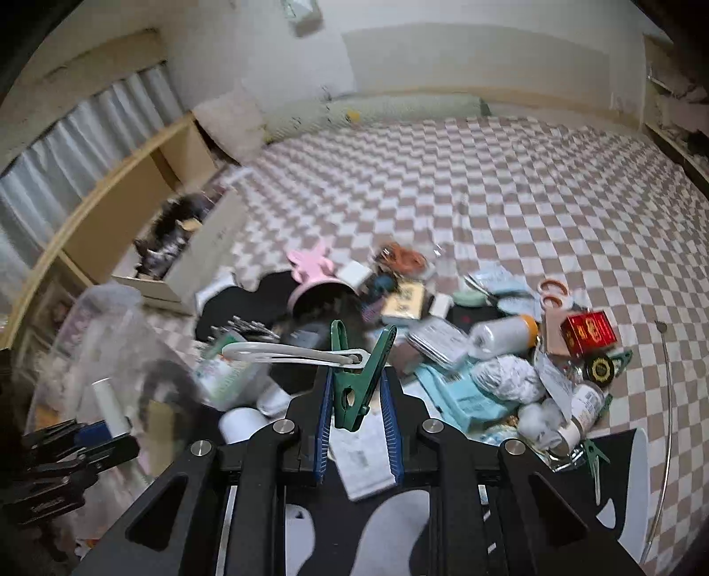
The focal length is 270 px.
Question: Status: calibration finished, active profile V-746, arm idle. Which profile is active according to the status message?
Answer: V-746

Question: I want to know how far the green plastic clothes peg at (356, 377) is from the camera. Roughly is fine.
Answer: 11 centimeters

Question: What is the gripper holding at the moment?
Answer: A green clothes peg

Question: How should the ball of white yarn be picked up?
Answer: Grip it gently around the middle so the strands don't snag or unravel.

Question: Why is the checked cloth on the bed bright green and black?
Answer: It isn't; the checked cloth is brownish-grey and white.

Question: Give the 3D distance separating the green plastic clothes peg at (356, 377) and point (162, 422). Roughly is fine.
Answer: 36 centimeters

